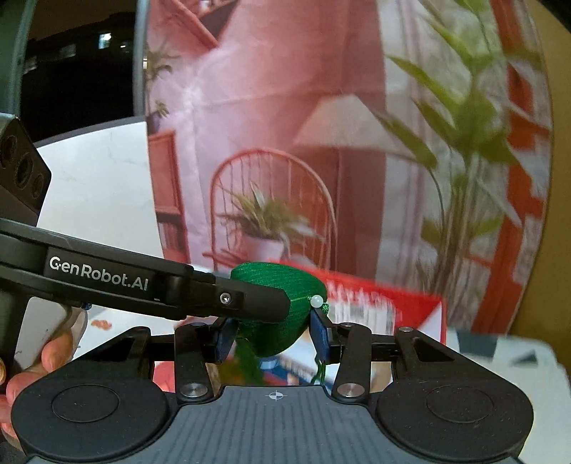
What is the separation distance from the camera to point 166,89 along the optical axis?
753 millimetres

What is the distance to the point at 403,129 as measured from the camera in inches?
18.34

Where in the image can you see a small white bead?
(316,302)

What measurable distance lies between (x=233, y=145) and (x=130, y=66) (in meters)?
0.967

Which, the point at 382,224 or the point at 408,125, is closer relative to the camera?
the point at 408,125

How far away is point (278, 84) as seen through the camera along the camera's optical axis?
22.34 inches

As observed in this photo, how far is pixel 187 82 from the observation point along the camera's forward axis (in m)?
0.701

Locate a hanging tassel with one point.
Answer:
[249, 363]

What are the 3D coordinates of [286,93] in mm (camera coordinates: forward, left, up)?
(567, -31, 374)

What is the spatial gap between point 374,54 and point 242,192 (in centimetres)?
50.9

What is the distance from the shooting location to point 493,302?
17.91 inches

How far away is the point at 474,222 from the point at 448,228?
0.214 ft

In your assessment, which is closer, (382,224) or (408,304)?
(408,304)

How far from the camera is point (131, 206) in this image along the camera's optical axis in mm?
1102

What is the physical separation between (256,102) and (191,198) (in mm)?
395

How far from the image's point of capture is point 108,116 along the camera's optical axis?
40.89 inches

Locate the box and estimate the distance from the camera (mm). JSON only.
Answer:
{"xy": [410, 303], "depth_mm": 355}

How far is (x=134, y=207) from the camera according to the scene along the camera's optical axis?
1109mm

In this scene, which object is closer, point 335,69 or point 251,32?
point 335,69

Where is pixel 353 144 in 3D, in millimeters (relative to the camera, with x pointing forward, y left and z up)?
(537, -175, 228)
